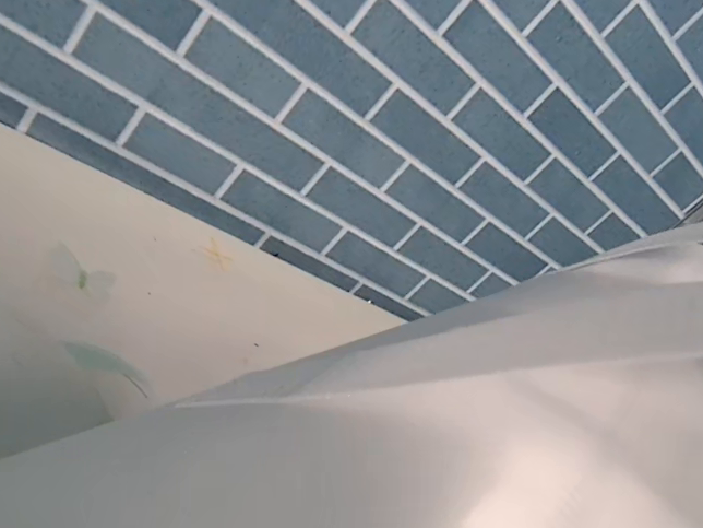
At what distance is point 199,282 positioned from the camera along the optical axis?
21.04 inches

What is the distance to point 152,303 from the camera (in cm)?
47.9

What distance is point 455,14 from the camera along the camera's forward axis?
1.928 feet

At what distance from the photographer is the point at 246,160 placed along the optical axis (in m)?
0.609

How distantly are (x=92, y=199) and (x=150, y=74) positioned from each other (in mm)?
94

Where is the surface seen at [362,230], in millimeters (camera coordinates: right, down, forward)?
(9, -24, 703)

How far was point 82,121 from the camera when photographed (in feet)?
1.779

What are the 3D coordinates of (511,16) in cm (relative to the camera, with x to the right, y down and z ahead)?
(12.4, -17.5, 60.6)

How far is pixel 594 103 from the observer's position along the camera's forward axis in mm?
695

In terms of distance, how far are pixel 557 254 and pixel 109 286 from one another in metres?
0.524

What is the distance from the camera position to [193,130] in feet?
1.893

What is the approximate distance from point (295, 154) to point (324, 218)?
0.246 feet

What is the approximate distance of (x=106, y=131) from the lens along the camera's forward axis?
0.553m

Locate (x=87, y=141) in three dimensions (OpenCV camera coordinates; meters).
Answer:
(-0.195, -0.080, 0.553)

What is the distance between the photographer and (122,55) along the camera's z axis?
1.713ft
